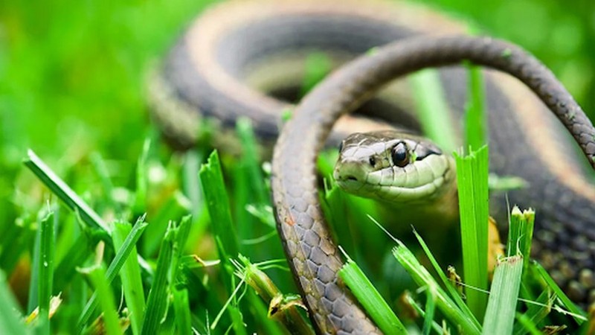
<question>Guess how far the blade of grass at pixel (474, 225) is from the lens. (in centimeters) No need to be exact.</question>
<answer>I'd say 18 centimeters.</answer>
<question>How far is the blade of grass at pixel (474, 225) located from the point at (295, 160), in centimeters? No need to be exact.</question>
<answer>Best guess: 3 centimeters.</answer>
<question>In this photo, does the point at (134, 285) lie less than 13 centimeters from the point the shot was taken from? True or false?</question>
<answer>False</answer>
